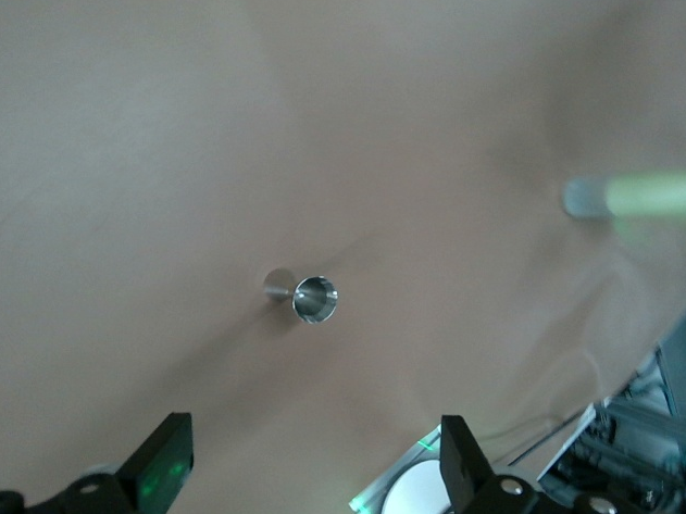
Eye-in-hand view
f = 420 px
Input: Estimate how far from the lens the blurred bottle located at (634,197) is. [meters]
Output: The distance from the camera to the blurred bottle located at (634,197) is 0.655 m.
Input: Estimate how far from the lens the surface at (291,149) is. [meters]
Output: The distance from the camera to the surface at (291,149) is 0.517 m.
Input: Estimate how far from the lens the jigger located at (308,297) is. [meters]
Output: The distance from the camera to the jigger located at (308,297) is 0.440 m.
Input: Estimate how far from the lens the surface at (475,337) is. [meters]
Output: The distance from the camera to the surface at (475,337) is 0.685 m.
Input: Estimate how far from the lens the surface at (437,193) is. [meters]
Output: The distance from the camera to the surface at (437,193) is 0.625 m.
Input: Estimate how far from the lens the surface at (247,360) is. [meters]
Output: The distance from the camera to the surface at (247,360) is 0.513 m.
